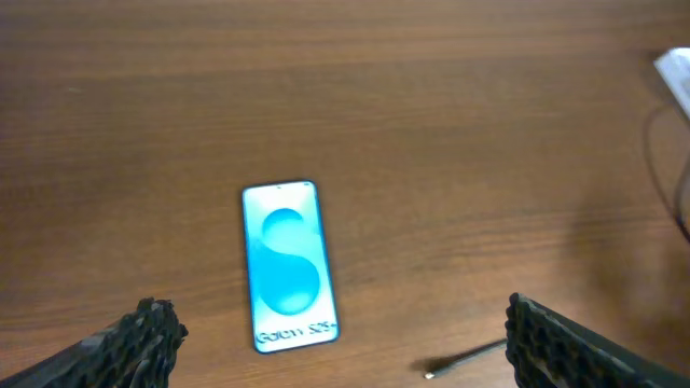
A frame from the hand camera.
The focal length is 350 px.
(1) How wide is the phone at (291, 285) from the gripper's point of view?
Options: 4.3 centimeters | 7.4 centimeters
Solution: 7.4 centimeters
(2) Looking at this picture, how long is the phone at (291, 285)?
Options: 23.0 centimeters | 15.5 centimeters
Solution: 15.5 centimeters
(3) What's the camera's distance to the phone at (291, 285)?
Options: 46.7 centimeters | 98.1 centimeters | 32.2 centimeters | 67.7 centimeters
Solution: 32.2 centimeters
